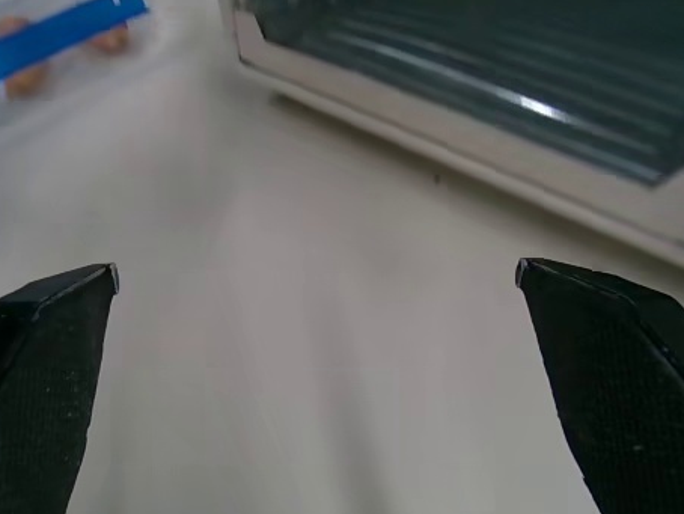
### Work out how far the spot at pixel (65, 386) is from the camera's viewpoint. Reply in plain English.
The distance from the camera to the spot at pixel (65, 386) is 3.0 inches.

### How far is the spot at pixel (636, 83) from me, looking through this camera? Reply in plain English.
The camera sees the spot at pixel (636, 83) at a depth of 11.0 inches.

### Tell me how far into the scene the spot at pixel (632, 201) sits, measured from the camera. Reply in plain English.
From the look of it, the spot at pixel (632, 201) is 9.1 inches from the camera.

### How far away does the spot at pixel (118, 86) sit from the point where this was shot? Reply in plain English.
The spot at pixel (118, 86) is at a depth of 15.2 inches.

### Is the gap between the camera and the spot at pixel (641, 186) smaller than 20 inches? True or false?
True

